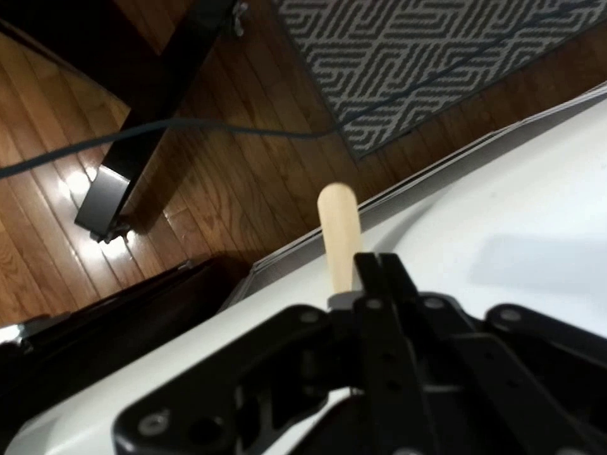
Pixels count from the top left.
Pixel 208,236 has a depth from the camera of 1.16 m.
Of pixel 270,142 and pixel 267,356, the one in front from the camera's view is pixel 267,356.
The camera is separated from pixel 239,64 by 1.15 m.
